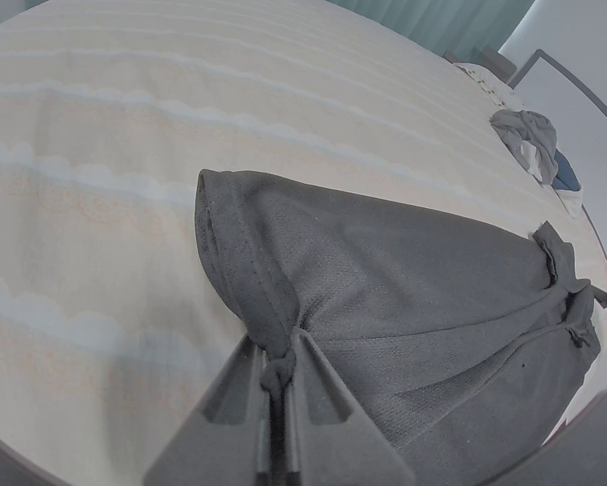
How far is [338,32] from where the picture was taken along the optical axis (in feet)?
1.351

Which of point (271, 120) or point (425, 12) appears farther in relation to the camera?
point (425, 12)

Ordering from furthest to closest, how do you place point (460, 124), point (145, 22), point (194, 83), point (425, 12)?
1. point (425, 12)
2. point (460, 124)
3. point (145, 22)
4. point (194, 83)

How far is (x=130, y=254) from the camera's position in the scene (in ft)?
0.305

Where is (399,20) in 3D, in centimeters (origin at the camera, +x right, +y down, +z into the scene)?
(63.2, -129.9, 102.5)

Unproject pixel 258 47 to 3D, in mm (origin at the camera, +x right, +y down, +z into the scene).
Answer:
(-49, -235, 228)

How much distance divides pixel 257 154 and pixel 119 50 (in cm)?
19.1

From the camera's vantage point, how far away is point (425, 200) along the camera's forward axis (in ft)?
0.660

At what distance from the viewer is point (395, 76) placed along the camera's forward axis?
1.178 feet

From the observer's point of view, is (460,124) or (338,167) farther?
(460,124)

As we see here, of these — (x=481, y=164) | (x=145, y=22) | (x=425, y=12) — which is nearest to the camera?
(x=145, y=22)

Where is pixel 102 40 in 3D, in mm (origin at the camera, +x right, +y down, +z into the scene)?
(-209, -208, 141)

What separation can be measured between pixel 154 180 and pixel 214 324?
0.081 m

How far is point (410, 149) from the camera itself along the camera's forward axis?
0.232 m

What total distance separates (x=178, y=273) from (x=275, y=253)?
48mm

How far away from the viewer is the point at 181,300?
0.096 m

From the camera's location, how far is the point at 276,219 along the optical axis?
131 mm

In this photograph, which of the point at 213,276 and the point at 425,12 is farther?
the point at 425,12

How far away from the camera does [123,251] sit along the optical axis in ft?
0.302

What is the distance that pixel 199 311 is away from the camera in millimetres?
98

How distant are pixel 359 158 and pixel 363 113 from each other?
82 millimetres

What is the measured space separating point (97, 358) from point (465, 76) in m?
1.529

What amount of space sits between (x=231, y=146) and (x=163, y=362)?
0.127 metres
